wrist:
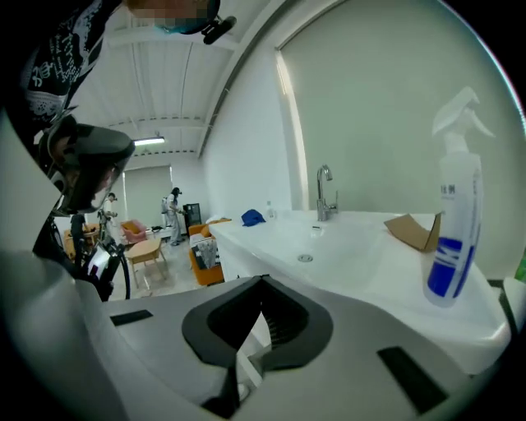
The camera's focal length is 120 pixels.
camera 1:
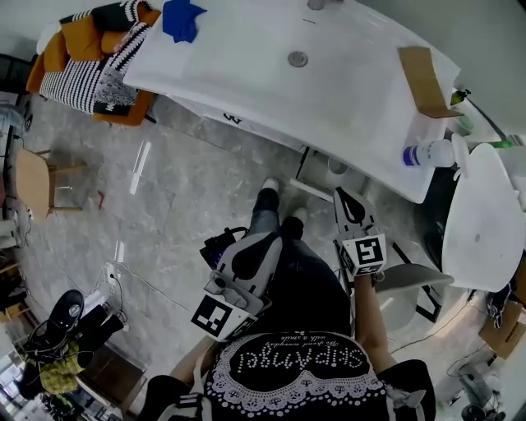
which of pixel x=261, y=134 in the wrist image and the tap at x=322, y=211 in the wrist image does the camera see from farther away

pixel x=261, y=134 in the wrist image

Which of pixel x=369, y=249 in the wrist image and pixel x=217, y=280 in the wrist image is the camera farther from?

pixel x=217, y=280 in the wrist image

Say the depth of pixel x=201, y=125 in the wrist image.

222.6 cm

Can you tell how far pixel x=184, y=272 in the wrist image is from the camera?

151.0 cm

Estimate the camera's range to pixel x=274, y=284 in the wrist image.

9.0 cm

